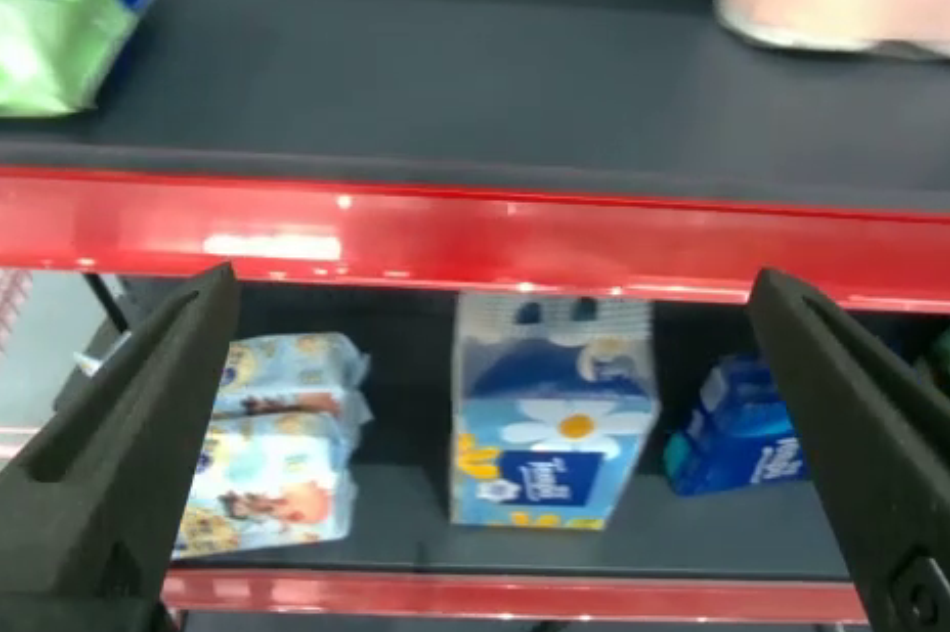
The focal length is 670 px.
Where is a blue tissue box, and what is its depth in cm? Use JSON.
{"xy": [553, 371], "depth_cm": 47.1}
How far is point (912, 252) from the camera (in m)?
0.257
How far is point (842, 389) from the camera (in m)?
0.096
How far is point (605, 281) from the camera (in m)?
0.261
